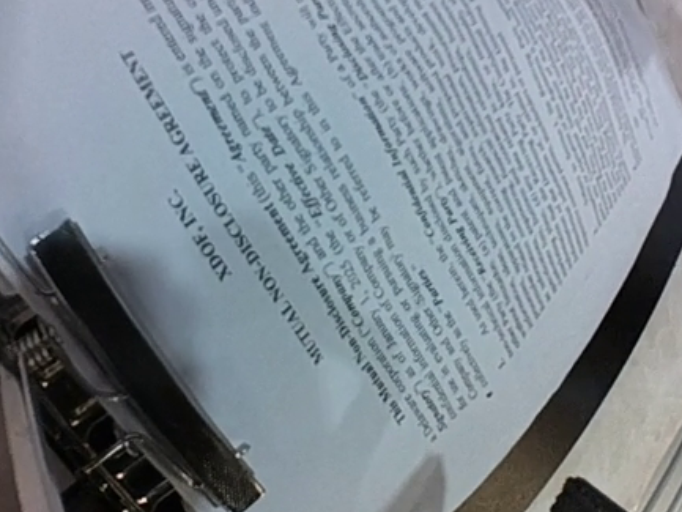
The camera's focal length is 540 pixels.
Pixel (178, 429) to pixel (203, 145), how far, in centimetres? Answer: About 5.6 centimeters.
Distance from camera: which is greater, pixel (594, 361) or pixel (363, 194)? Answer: Pixel (594, 361) is farther.
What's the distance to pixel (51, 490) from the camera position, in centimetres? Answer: Estimated at 6.4 centimeters.
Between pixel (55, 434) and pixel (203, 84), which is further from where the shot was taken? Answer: pixel (203, 84)
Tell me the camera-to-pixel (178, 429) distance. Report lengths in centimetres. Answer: About 9.4 centimeters.
